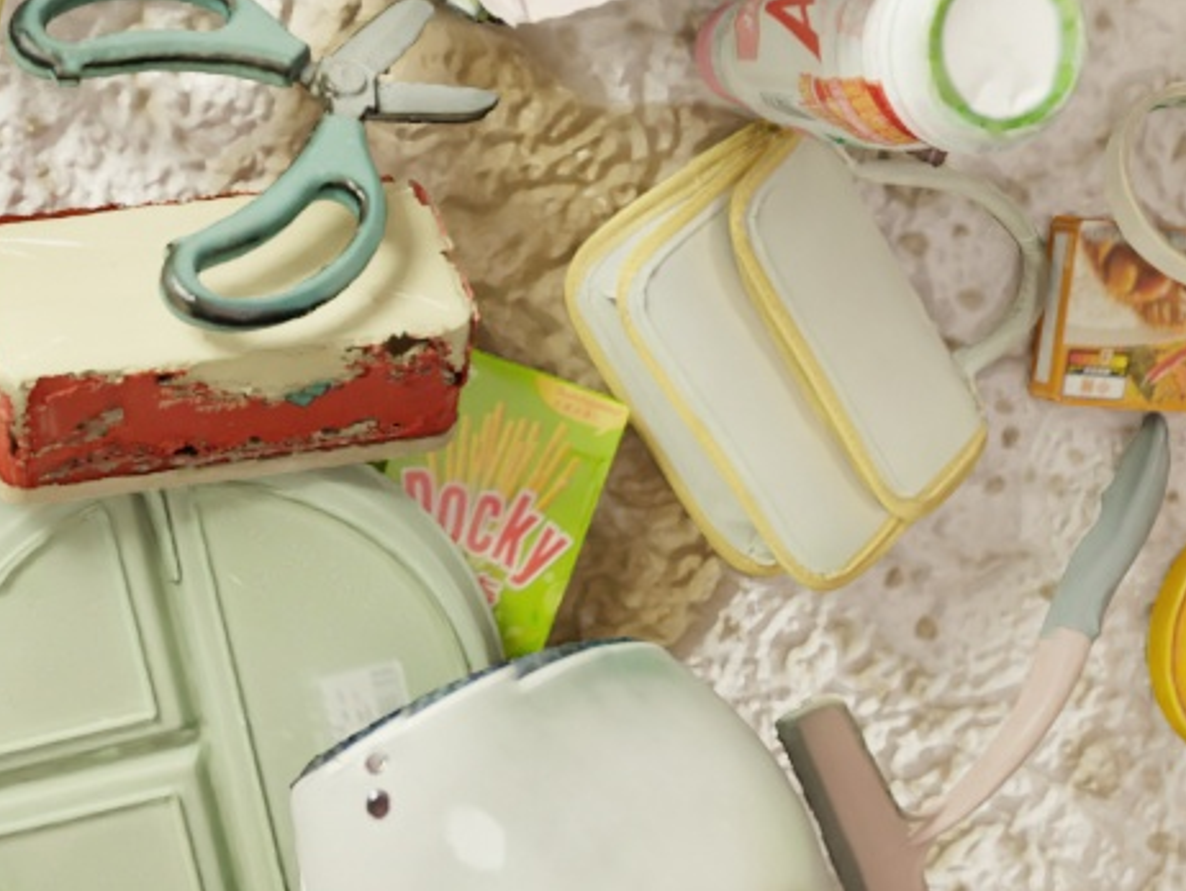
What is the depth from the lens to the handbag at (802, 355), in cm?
91.0
